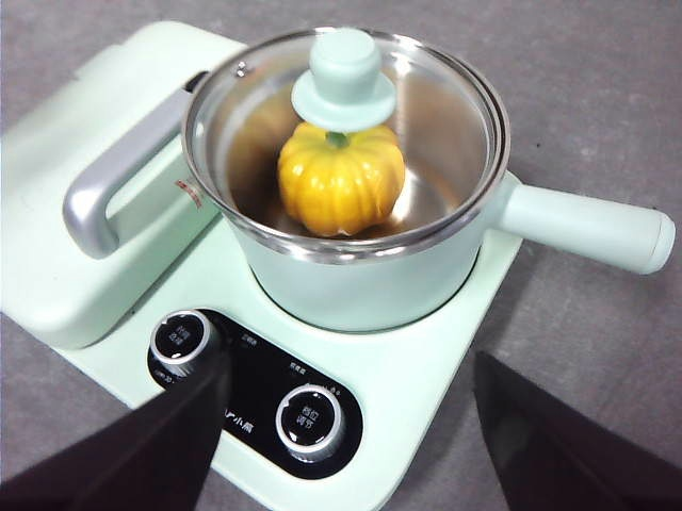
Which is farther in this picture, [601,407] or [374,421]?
[601,407]

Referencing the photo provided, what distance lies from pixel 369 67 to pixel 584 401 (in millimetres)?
239

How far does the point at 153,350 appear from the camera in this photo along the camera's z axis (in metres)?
0.256

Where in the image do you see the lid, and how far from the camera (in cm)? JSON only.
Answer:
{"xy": [343, 75], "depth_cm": 20.6}

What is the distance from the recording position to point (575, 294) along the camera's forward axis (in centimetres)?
33.9

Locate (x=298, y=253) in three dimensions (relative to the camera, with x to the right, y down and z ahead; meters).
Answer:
(-0.023, 0.000, 0.213)

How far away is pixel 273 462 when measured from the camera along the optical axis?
240 mm

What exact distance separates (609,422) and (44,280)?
34.0cm

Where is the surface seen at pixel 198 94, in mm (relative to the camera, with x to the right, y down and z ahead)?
(-76, -81, 244)

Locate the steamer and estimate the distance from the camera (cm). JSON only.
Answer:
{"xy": [352, 281], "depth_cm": 22.5}

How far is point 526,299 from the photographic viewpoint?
1.115ft

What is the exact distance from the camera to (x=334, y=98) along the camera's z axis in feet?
0.703

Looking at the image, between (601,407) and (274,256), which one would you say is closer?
(274,256)

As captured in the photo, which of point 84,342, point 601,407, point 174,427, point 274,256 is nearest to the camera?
point 174,427

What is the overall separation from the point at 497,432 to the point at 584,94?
1.419 feet

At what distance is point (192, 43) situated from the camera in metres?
0.383

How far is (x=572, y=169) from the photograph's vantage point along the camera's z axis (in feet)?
1.311

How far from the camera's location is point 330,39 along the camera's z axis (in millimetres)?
210

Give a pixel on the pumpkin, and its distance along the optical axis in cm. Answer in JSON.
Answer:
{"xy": [341, 186], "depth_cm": 27.8}

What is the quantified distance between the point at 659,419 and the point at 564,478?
0.268m
